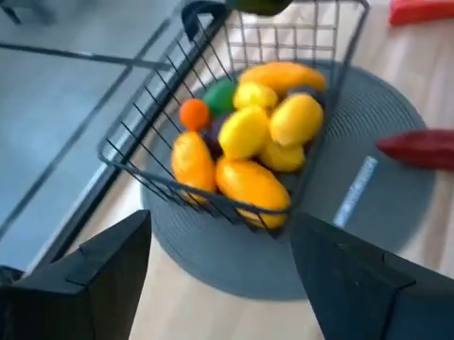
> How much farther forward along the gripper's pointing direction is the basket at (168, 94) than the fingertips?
About 44.3cm.
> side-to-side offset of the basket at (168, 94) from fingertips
Left: 6.3cm.
